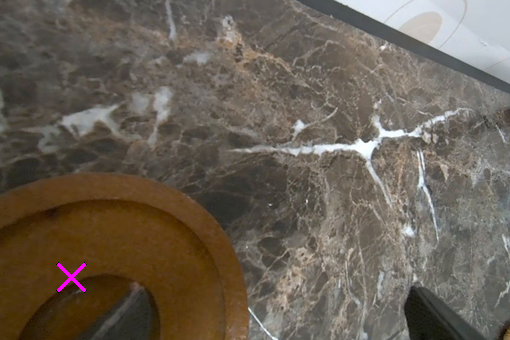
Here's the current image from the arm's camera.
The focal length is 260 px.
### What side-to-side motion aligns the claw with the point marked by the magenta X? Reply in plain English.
With respect to the gripper tips, the lateral displacement of the point marked by the magenta X is 0.07 metres to the left.

